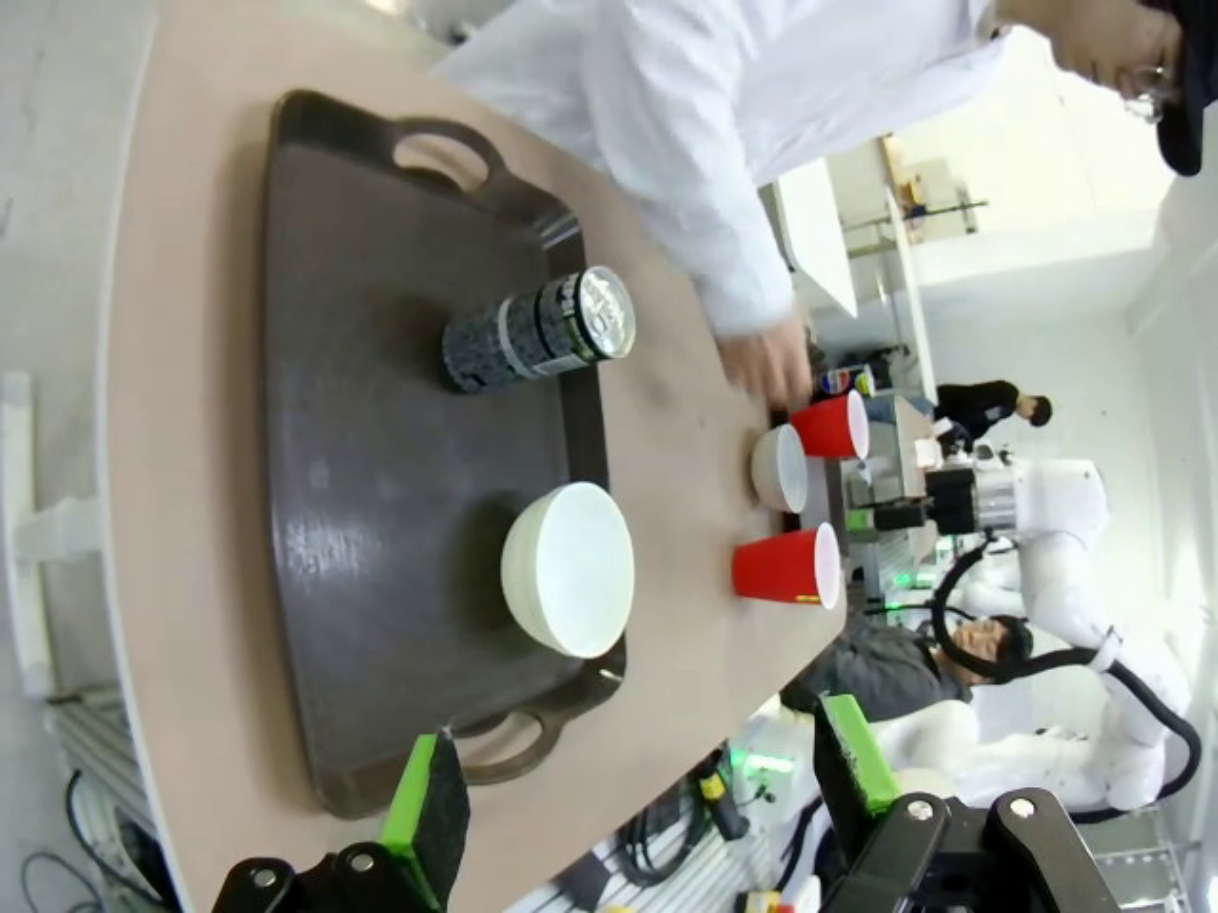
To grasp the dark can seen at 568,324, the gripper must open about 4.7 centimeters.
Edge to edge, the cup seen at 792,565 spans 7.5 centimeters.
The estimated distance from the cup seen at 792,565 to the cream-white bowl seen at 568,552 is 38.9 centimeters.
